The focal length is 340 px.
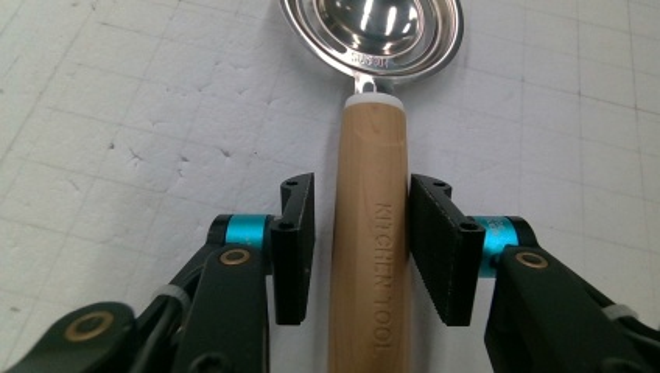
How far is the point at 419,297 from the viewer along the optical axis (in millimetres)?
102

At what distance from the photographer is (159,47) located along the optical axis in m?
0.129

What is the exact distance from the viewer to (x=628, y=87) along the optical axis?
0.462ft

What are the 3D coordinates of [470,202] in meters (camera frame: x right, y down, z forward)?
(0.050, 0.006, 0.119)

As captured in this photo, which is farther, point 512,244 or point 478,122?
point 478,122

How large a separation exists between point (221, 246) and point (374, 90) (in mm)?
70

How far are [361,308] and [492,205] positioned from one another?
69 millimetres

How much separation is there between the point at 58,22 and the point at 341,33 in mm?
110

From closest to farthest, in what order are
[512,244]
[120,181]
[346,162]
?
[512,244] → [346,162] → [120,181]

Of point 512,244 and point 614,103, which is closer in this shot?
point 512,244

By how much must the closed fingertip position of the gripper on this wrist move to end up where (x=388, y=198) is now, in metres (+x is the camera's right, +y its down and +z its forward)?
(0.005, -0.004, -0.027)

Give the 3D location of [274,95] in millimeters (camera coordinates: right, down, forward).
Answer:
(-21, -34, 127)

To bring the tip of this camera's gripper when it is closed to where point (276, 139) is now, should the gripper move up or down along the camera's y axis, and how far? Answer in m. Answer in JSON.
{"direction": "up", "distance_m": 0.024}

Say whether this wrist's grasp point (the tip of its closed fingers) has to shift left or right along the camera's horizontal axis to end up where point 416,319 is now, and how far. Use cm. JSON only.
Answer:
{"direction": "right", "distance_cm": 1.7}

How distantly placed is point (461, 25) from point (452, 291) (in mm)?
104

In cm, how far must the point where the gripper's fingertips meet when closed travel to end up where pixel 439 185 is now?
3.1

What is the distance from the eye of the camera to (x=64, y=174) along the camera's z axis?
111mm

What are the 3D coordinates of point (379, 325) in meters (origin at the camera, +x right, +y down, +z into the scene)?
(0.011, 0.031, 0.076)

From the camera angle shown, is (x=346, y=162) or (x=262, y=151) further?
(x=262, y=151)

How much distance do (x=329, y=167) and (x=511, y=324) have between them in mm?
74

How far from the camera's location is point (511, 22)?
14.7 centimetres

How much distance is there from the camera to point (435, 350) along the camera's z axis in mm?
103

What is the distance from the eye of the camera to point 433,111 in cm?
13.0

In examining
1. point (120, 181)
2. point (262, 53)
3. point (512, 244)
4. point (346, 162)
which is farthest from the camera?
point (262, 53)

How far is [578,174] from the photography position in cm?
12.6

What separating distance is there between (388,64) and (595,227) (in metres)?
0.094

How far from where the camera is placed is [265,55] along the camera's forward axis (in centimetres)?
13.2
